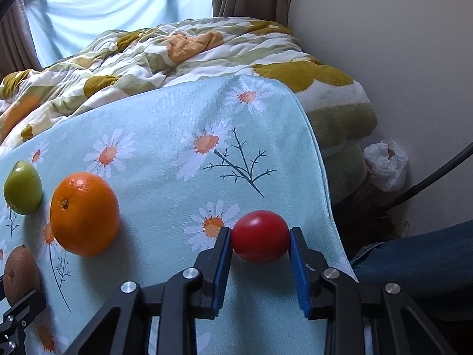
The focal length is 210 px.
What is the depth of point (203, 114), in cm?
19.0
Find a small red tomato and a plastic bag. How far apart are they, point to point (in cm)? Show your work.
Small red tomato: at (261, 235), depth ≈ 10.5 cm
Plastic bag: at (387, 160), depth ≈ 52.4 cm
Offset across the image ≈ 38.5 cm
Depth offset = 52.4 - 10.5 = 41.9 cm
Straight-line distance = sqrt(offset across the image^2 + depth offset^2) = sqrt(38.5^2 + 41.9^2) = 56.9 cm
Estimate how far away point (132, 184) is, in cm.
14.7
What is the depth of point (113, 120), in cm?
18.2
